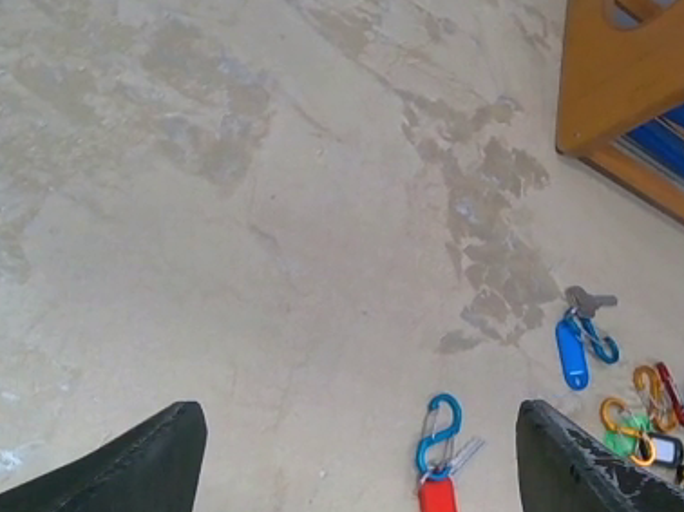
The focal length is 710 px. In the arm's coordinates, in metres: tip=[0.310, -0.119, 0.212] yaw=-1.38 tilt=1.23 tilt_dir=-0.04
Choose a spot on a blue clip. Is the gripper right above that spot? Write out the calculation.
Blue clip: pixel (438, 400)
Where the gripper would land: (129, 482)
Gap right in the image ≈ 0.165 m
Gap up in the image ≈ 0.053 m
Image right, in the arm's axes = (cos(yaw), sin(yaw)) = (cos(-1.38), sin(-1.38)) = (0.190, -0.982)
Image up, in the arm's axes = (-sin(yaw), cos(yaw)) = (0.982, 0.190)
Move = gap right * image right + gap up * image up = 0.165 * (0.190, -0.982) + 0.053 * (0.982, 0.190) = (0.083, -0.152) m
Target = tip + move = (0.310, -0.119) + (0.083, -0.152) = (0.393, -0.271) m
Length of the move = sqrt(0.083^2 + (-0.152)^2) = 0.173 m
Lined up (within 0.02 m)? 0.173 >= 0.02, so no
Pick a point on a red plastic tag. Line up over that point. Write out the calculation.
Red plastic tag: pixel (438, 500)
Where the gripper would land: (129, 482)
Gap right in the image ≈ 0.162 m
Gap up in the image ≈ -0.003 m
Image right, in the arm's axes = (cos(yaw), sin(yaw)) = (cos(-1.38), sin(-1.38)) = (0.190, -0.982)
Image up, in the arm's axes = (-sin(yaw), cos(yaw)) = (0.982, 0.190)
Move = gap right * image right + gap up * image up = 0.162 * (0.190, -0.982) + (-0.003) * (0.982, 0.190) = (0.028, -0.160) m
Target = tip + move = (0.310, -0.119) + (0.028, -0.160) = (0.338, -0.279) m
Length of the move = sqrt(0.028^2 + (-0.160)^2) = 0.162 m
Lined up before moving (within 0.02 m)? 0.162 >= 0.02, so no
